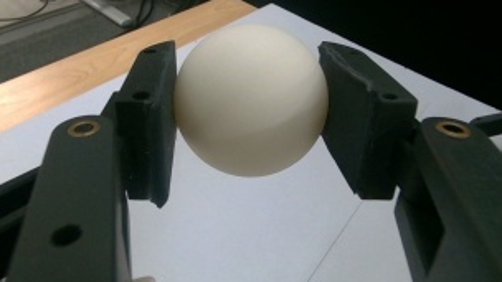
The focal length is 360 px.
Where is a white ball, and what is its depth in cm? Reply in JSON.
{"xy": [250, 98], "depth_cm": 9.7}
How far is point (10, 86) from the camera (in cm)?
43.6
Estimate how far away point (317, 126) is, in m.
0.104
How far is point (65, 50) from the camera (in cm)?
161.6
